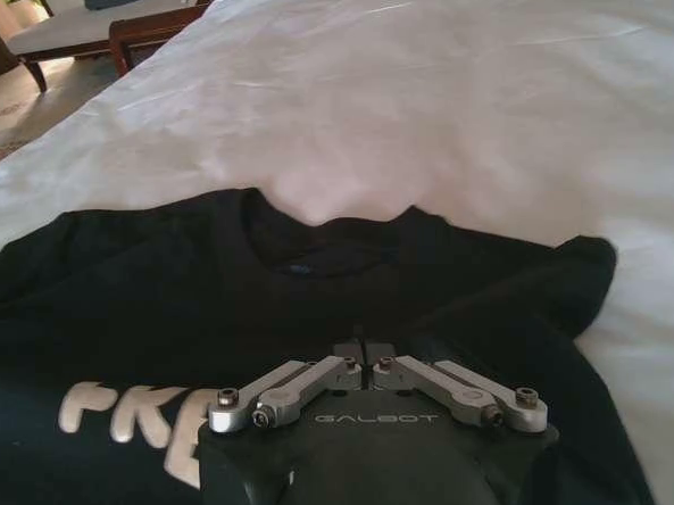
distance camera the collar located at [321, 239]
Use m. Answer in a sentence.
The camera is 0.346 meters from the collar located at [321, 239].

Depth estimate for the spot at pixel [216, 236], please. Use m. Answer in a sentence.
I'd say 0.378 meters.

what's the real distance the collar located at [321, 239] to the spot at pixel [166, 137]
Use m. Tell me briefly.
Estimated: 0.311 meters.

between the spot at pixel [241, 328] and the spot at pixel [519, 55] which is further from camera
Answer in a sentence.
The spot at pixel [519, 55] is deeper.

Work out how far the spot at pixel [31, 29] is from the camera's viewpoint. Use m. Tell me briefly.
3.151 meters from the camera.

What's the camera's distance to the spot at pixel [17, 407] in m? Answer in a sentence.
That's 0.268 meters.

